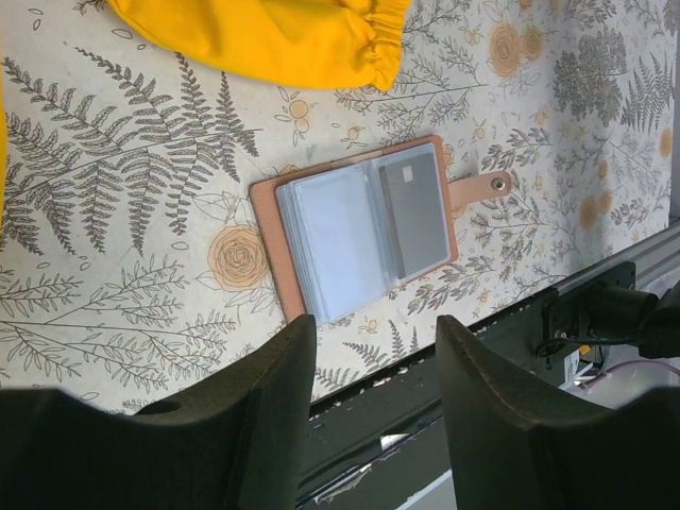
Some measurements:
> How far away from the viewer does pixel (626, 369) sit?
0.59 meters
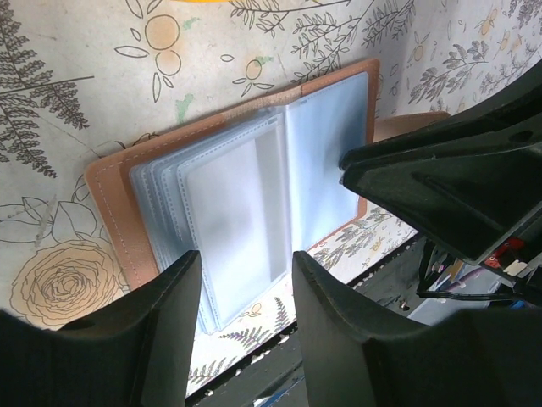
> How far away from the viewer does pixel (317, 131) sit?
0.19 meters
